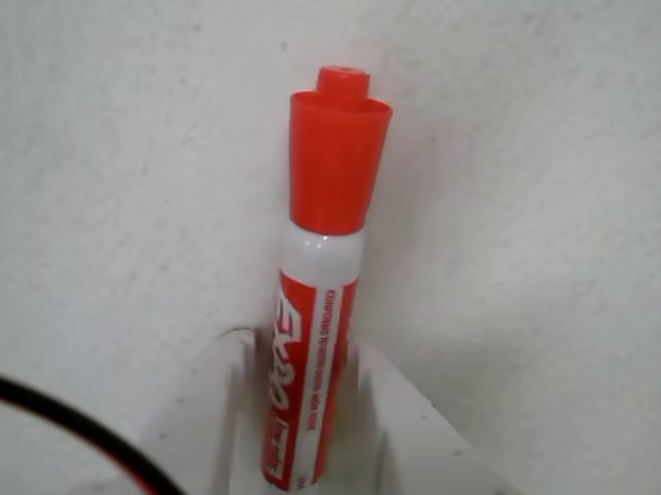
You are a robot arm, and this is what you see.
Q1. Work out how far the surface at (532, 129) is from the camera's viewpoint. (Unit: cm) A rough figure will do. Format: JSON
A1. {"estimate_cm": 10}

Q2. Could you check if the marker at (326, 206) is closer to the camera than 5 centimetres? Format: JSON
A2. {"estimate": false}

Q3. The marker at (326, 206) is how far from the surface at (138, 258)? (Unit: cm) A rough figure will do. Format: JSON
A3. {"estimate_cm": 5}

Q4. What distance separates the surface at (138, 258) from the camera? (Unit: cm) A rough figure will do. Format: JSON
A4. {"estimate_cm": 11}

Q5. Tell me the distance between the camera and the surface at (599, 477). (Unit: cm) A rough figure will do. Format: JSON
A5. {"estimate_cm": 15}

